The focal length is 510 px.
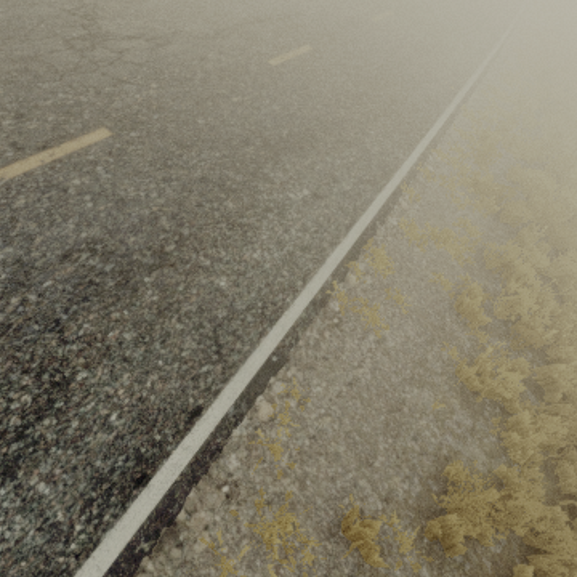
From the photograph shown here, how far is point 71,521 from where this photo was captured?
12.7 ft

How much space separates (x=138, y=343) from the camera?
517 centimetres

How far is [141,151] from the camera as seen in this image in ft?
23.5

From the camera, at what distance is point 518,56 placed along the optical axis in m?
23.8

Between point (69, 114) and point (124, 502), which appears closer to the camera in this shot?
point (124, 502)

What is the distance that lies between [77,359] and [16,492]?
4.29 ft

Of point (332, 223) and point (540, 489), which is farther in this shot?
point (332, 223)

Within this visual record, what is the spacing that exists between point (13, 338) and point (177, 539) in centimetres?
234

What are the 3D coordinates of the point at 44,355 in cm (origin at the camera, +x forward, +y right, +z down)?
(460, -229, 62)

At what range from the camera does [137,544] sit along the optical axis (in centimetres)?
407

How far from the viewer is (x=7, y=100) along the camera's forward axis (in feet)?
21.7

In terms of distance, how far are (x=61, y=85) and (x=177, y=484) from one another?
6012mm

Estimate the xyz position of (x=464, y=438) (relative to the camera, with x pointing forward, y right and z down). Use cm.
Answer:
(674, 222, 193)

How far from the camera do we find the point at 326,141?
993cm

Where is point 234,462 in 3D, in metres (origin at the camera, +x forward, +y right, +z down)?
(5.02, -0.55, 1.73)

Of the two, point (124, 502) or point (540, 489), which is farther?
point (540, 489)

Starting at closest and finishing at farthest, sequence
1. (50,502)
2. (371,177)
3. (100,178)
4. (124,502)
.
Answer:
(50,502) < (124,502) < (100,178) < (371,177)

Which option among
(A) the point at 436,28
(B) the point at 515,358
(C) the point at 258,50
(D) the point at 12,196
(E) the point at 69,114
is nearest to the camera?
(D) the point at 12,196

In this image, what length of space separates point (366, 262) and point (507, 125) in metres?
10.6

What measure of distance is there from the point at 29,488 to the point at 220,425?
1841 millimetres

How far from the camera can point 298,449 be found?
5.43 m

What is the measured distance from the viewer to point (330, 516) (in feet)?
16.9

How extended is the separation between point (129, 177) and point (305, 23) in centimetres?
933
